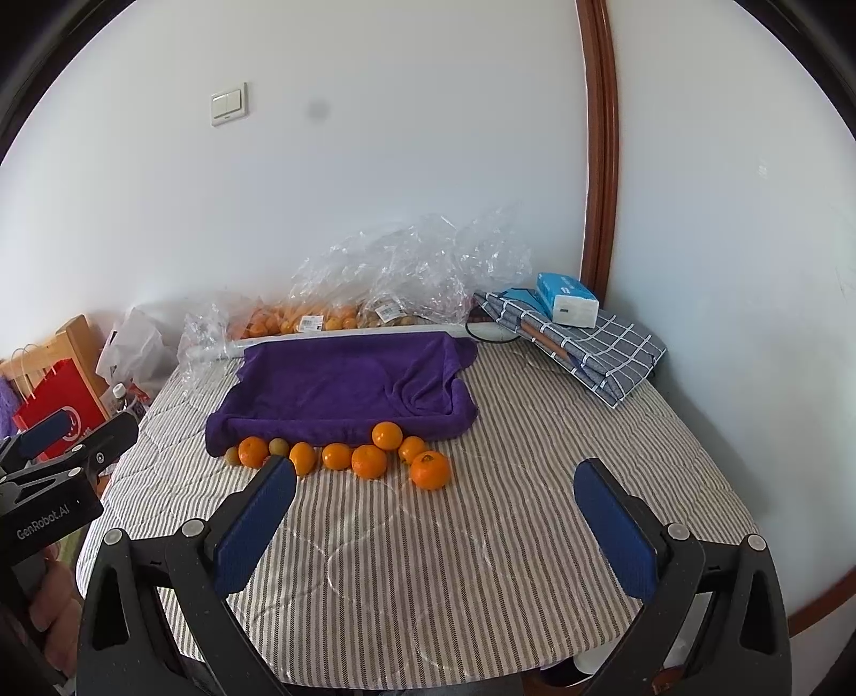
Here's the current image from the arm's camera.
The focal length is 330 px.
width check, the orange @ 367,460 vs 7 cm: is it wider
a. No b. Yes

a.

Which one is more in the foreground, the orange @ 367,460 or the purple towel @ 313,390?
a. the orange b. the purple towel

a.

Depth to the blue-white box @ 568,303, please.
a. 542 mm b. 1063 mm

a.

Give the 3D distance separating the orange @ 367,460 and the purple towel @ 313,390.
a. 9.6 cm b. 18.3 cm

b.

